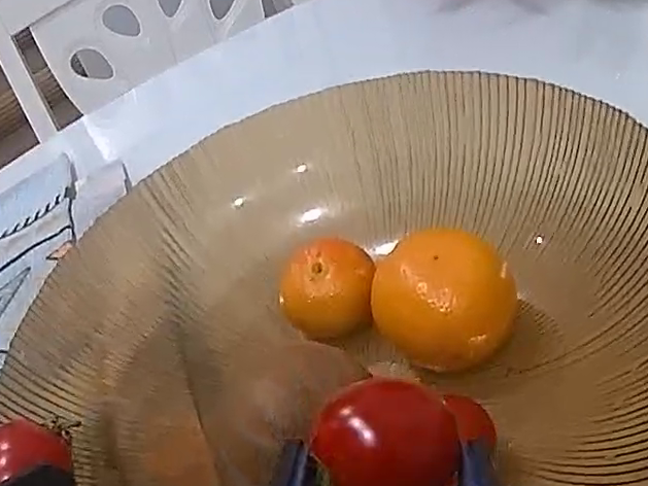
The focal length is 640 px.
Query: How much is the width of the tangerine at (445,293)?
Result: approx. 5.4 centimeters
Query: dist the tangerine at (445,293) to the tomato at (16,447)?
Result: approx. 15.0 centimeters
